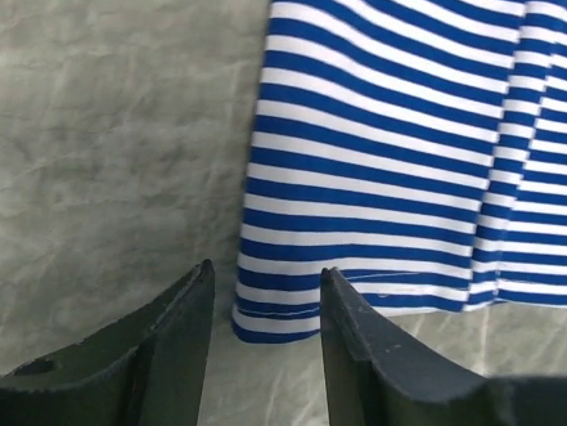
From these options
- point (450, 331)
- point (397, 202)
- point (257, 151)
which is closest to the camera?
point (257, 151)

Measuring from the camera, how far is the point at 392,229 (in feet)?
0.63

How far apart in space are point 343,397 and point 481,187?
0.478ft

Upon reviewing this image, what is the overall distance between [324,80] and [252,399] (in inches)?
4.68

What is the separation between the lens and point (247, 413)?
19.0 centimetres

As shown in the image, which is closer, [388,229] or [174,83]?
[174,83]

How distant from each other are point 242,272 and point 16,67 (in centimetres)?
8.7

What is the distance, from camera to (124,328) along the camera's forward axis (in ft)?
0.31

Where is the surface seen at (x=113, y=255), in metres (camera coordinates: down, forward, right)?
(0.013, 0.151, -0.051)

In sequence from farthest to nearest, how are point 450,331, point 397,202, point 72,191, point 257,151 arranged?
1. point 450,331
2. point 397,202
3. point 257,151
4. point 72,191

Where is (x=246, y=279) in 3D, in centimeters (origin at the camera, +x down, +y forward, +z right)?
(2.2, 16.6, -1.2)

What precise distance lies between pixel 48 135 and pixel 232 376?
0.338 ft

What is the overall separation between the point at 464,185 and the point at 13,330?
16.8cm

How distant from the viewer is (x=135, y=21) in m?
0.14

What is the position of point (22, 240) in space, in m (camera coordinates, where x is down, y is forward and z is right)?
(0.007, 0.137, -0.071)

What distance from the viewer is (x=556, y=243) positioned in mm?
244

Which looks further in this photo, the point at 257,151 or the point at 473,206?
the point at 473,206

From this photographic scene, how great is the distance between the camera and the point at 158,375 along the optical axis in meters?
0.09

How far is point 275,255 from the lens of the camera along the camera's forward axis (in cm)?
16.9

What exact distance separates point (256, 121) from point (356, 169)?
0.04 meters

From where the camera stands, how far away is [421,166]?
0.19 meters

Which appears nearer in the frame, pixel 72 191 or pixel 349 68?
pixel 72 191

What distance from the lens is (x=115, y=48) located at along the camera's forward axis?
13.8cm
